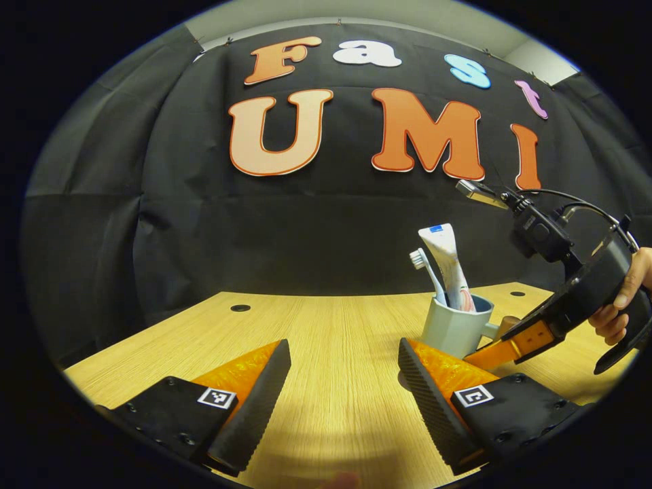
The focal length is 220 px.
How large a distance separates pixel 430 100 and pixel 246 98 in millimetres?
559

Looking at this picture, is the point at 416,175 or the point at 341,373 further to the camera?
the point at 416,175

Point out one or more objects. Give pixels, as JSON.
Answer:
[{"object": "cup", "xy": [454, 329]}]

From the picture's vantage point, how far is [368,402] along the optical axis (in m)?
0.19

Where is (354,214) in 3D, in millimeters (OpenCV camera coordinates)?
(74, -89, 552)

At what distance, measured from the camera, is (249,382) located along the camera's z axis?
81 mm

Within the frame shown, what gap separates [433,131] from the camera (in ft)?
1.62

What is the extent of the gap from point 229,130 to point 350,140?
0.35 metres

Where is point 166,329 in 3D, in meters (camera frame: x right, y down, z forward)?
(-0.340, 0.196, 0.333)

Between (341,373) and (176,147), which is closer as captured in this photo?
(341,373)

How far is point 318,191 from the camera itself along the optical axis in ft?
1.78

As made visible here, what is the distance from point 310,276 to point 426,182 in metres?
0.44

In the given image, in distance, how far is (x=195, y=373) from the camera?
0.22 m

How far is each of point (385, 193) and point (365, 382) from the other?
1.588 feet

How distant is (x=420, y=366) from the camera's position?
0.299ft

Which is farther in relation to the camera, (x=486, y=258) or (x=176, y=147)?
(x=486, y=258)

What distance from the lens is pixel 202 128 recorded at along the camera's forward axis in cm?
49.7

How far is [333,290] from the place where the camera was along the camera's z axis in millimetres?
596
